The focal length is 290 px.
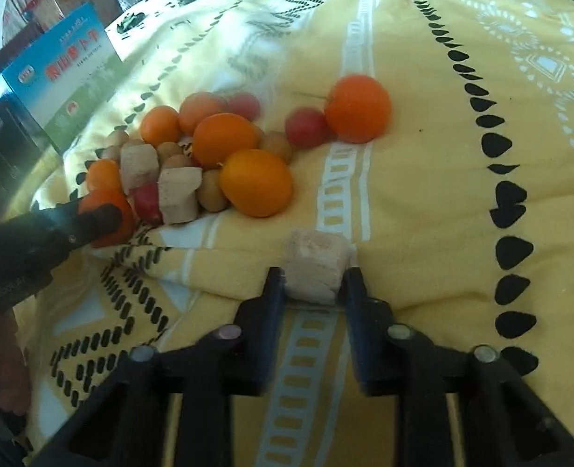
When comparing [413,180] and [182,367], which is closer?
[182,367]

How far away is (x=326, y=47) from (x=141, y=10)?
95.8 cm

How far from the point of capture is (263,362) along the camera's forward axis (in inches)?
3.01

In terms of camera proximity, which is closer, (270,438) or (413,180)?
(270,438)

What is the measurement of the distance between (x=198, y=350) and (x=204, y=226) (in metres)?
0.09

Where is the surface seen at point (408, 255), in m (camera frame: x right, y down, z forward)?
(0.050, 0.010, 0.110)

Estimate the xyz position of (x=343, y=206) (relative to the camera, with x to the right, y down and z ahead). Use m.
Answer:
(0.027, -0.013, 0.136)

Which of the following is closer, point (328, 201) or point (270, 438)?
point (270, 438)

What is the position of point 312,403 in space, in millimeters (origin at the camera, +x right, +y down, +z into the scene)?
(8, 65, 95)

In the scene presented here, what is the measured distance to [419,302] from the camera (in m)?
0.11

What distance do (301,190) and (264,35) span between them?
0.660ft

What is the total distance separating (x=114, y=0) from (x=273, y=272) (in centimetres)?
219.2

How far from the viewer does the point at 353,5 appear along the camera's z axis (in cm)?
27.1

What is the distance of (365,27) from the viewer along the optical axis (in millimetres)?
234

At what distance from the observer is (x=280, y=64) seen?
0.21 metres

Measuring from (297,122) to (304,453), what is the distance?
16.9 cm

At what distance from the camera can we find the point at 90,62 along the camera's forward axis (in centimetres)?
27.9

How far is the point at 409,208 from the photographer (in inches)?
4.74

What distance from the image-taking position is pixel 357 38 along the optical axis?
0.22 metres

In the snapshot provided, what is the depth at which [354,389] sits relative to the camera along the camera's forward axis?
9.6 centimetres

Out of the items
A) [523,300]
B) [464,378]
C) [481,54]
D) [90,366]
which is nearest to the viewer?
[464,378]

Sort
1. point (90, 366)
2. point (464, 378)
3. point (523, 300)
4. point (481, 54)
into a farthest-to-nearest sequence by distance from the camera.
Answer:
point (481, 54), point (90, 366), point (523, 300), point (464, 378)

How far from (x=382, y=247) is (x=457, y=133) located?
7.9cm
